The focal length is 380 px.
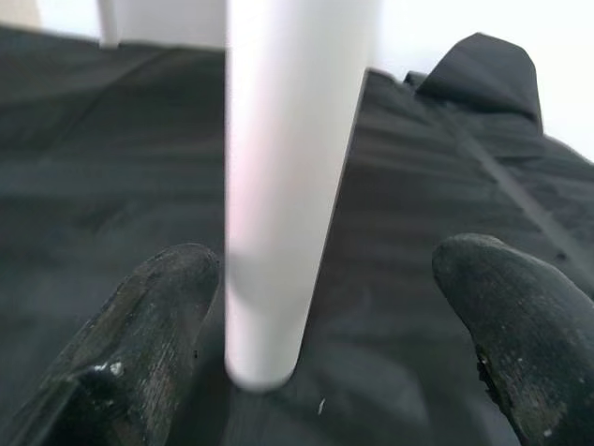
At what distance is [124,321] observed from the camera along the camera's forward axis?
64mm

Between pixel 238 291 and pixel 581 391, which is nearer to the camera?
pixel 581 391

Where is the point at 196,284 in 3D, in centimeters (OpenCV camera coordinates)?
(-2.2, 1.3, 8.3)

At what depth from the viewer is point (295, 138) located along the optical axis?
90 mm

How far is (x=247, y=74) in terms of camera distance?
8.6 cm

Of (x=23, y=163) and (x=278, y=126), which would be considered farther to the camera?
(x=23, y=163)

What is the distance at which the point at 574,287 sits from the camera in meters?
0.069

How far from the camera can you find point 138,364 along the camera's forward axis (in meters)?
0.061

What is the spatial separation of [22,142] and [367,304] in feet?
0.763

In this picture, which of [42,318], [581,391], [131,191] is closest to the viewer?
[581,391]

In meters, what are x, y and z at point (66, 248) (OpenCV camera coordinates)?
(-0.097, 0.011, 0.159)

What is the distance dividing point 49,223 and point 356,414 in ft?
0.498

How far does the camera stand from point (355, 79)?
3.57 inches

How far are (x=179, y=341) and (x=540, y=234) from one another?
0.260m

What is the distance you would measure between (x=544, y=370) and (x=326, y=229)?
0.062 meters

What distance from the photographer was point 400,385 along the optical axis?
0.131m

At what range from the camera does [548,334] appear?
0.208 ft

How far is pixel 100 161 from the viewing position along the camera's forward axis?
23.0 centimetres

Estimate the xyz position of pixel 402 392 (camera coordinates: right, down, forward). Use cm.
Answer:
(3.6, 5.7, 12.9)

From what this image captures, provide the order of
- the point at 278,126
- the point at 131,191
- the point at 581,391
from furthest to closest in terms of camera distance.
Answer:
the point at 131,191, the point at 278,126, the point at 581,391

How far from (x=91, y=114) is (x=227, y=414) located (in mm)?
275

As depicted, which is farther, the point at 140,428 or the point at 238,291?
the point at 238,291
